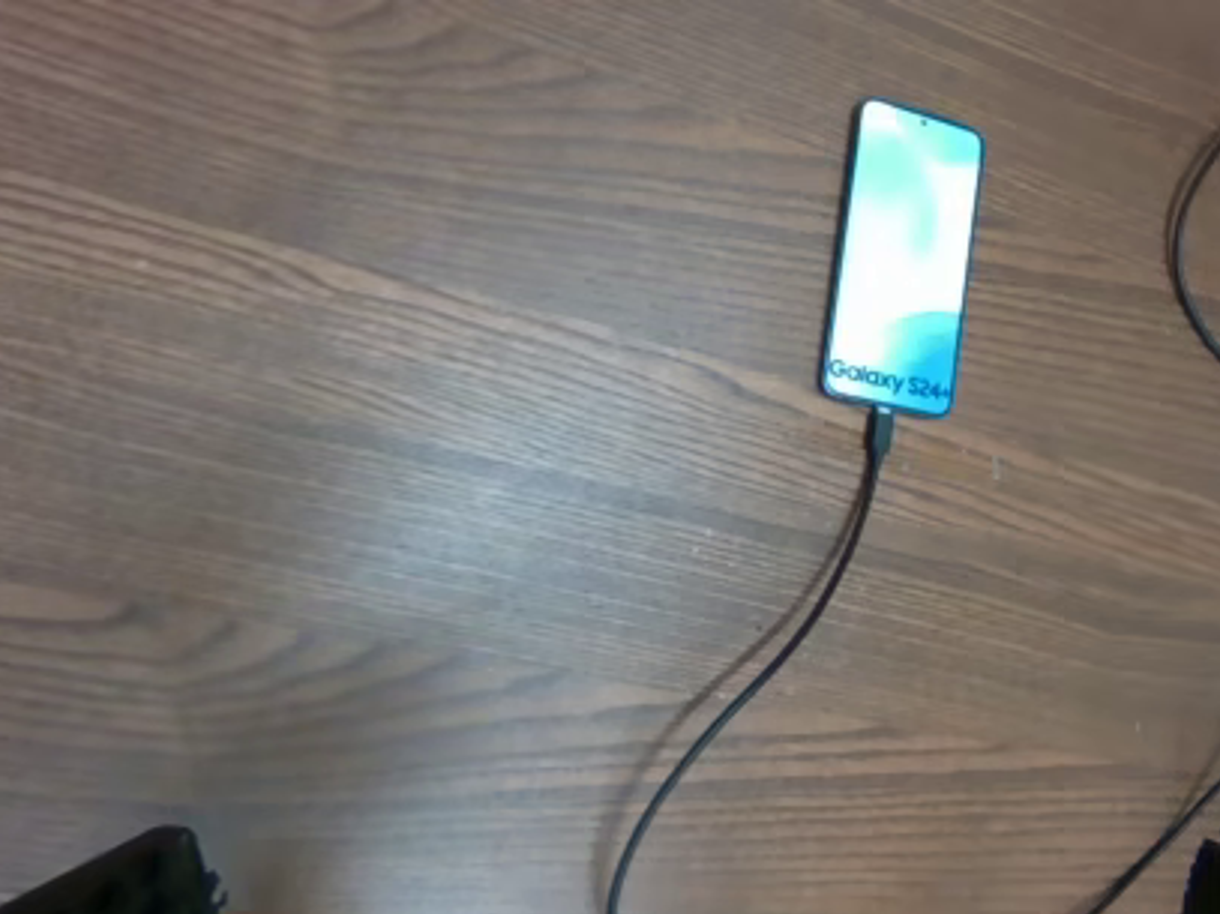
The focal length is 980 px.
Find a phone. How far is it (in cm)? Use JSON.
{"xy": [915, 160], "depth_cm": 50.2}
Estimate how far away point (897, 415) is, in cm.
50.9
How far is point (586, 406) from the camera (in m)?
0.458
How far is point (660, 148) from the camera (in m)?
0.469
